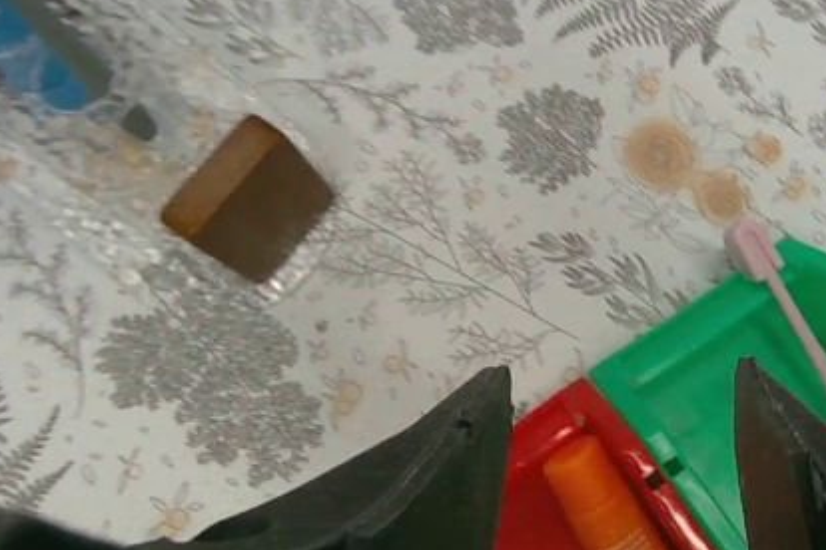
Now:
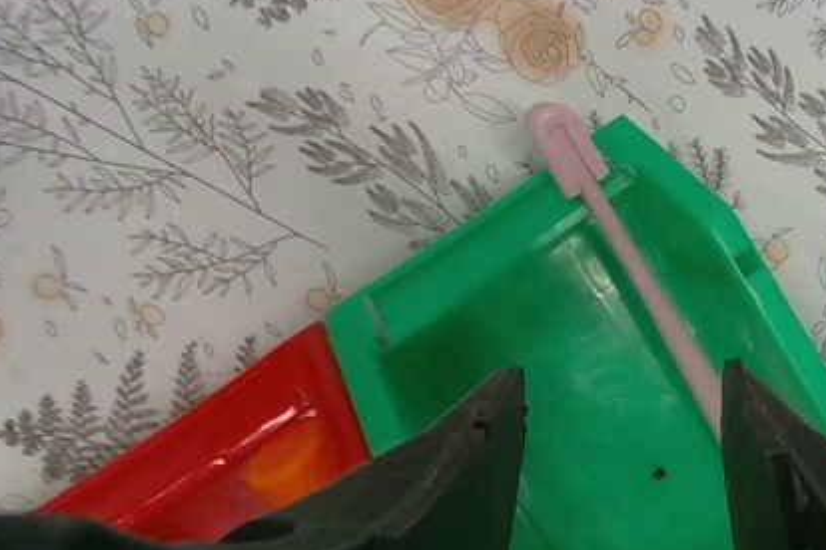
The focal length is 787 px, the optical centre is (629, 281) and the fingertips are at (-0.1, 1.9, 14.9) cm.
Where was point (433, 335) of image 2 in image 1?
[666, 380]
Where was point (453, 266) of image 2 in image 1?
[675, 337]
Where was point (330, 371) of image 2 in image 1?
[595, 403]
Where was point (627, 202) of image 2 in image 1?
[794, 291]
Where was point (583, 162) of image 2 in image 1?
[767, 256]
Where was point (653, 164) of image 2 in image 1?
[813, 259]
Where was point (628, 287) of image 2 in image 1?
[803, 354]
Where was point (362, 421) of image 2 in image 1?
[633, 429]
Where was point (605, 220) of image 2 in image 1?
[783, 300]
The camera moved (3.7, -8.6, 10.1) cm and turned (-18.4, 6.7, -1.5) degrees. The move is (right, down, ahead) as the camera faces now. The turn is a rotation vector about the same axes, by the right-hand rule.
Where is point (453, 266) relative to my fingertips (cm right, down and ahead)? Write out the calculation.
In image 1: (675, 337)
Lens distortion: small
Corrected for the turn = (675, 337) rotated by (18.4, -6.7, 1.5) degrees = (584, 80)
Parallax in y = 80 - 266 = -186 px
Pixels from centre = 80 - 281 = -201 px
Depth = (focal length × move down - pixels from centre × move ahead) / parallax = (787 × (-8.6) - (-201) × 10.1) / (-186) = (-6768.2 - (-2030.1)) / (-186) = -4738.1 / (-186) = 25.5 cm
Right of the camera = (x - centre x) × depth / focal length = (453 - 629) × 25.5 / 787 = -5.7 cm
Down from the camera = (y - centre y) × depth / focal length = (266 - 281) × 25.5 / 787 = -0.5 cm
Offset = (right, down, depth) - fingertips = (-5.7, -0.5, 25.5) - (-0.1, 1.9, 14.9) = (-5.6, -2.4, 10.6) cm
Between the fingers? no
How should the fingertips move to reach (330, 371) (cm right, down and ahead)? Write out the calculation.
In image 1: (595, 403)
Lens distortion: small
Corrected for the turn = (595, 403) rotated by (18.4, -6.7, 1.5) degrees = (501, 146)
Parallax in y = 146 - 371 = -225 px
Pixels from centre = 146 - 281 = -135 px
Depth = (focal length × move down - pixels from centre × move ahead) / parallax = (787 × (-8.6) - (-135) × 10.1) / (-225) = (-6768.2 - (-1363.5)) / (-225) = -5404.7 / (-225) = 24.0 cm
Right of the camera = (x - centre x) × depth / focal length = (330 - 629) × 24.0 / 787 = -9.1 cm
Down from the camera = (y - centre y) × depth / focal length = (371 - 281) × 24.0 / 787 = 2.7 cm
Offset = (right, down, depth) - fingertips = (-9.1, 2.7, 24.0) - (-0.1, 1.9, 14.9) = (-9.0, 0.8, 9.1) cm
Between the fingers? no
